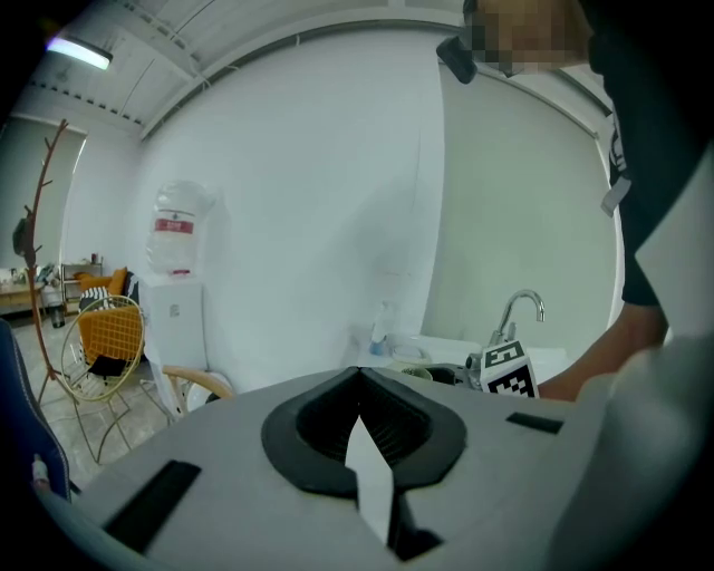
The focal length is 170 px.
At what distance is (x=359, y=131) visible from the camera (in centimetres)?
53.6

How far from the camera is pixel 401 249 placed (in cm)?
54.1

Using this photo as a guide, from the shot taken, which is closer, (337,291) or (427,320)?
(337,291)

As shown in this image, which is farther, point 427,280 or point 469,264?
point 469,264

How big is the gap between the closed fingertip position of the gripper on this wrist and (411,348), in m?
0.457

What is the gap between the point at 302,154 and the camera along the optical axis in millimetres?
581

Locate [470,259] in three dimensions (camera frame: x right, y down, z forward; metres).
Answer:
(0.482, -0.107, 0.645)

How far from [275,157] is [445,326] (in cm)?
106.6

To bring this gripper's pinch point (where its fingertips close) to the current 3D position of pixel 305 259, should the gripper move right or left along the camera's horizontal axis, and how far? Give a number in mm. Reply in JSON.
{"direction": "left", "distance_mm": 205}

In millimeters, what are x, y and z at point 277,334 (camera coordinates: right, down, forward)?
(-337, 208, 642)

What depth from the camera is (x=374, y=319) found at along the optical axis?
0.570m

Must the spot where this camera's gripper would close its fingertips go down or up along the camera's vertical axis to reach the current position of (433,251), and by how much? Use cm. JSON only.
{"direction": "up", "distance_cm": 16.1}

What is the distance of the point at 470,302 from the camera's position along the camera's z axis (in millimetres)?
653

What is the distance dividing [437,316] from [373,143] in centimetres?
74.9

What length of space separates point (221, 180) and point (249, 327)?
789 millimetres

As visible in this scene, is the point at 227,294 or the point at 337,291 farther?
the point at 227,294

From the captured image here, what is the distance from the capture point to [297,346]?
0.629 m

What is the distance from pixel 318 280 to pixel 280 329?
10.51 inches

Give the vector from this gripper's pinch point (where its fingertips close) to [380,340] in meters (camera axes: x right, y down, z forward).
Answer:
(0.056, 0.108, 0.351)

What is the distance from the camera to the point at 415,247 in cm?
53.2

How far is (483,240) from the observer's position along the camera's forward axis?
631 millimetres

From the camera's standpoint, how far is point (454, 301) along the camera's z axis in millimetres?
663

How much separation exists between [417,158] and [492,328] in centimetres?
78.5

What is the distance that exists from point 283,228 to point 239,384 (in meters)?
0.815

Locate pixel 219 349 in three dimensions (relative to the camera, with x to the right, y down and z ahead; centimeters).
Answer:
(-73.7, 34.9, 70.8)
